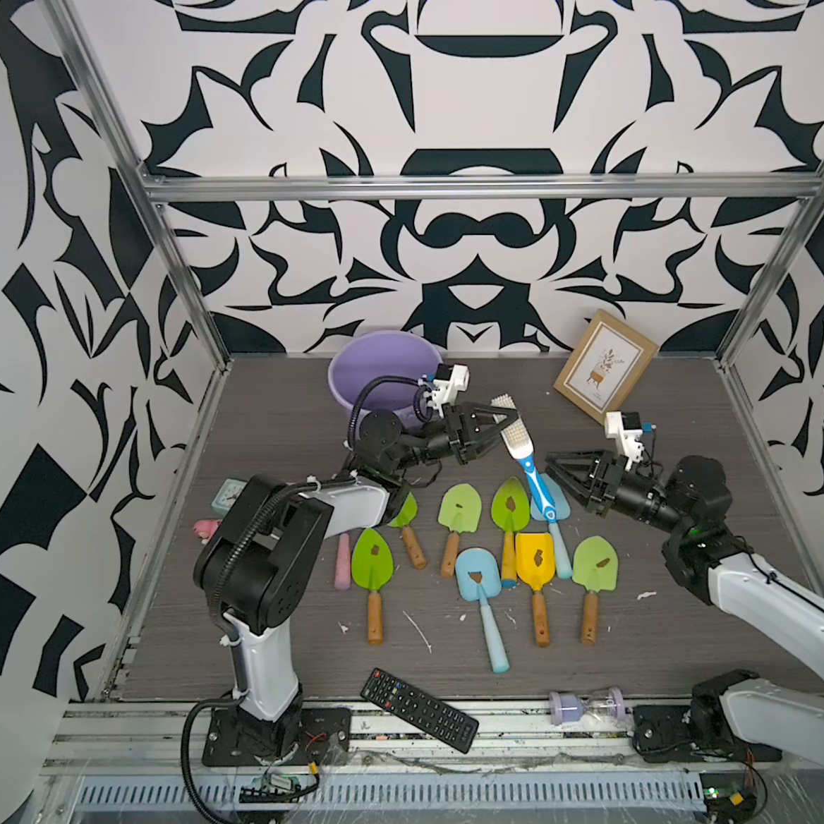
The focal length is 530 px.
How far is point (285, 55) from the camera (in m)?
0.795
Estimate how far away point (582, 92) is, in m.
0.842
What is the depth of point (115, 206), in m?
0.882
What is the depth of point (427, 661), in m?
0.826
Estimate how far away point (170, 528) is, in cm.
101.0
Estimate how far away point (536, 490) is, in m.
0.748
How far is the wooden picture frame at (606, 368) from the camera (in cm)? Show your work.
Actual size: about 15.5 cm
Edges: (574, 347), (638, 390)
Apparent size = sqrt((638 - 574)^2 + (390 - 347)^2) = 77 px
Depth = focal length * actual size / apparent size = 530 * 15.5 / 77 = 106.7 cm
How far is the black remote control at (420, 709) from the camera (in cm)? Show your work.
Actual size: about 17.6 cm
Edges: (366, 680), (474, 738)
Apparent size = sqrt((474 - 366)^2 + (738 - 680)^2) = 123 px
Depth = focal length * actual size / apparent size = 530 * 17.6 / 123 = 75.8 cm
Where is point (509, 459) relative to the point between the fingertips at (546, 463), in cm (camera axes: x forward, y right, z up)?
0.6, -5.1, 0.4
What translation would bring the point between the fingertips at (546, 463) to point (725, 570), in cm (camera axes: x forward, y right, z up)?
-15.9, 17.1, -10.5
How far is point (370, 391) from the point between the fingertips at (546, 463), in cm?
26.6
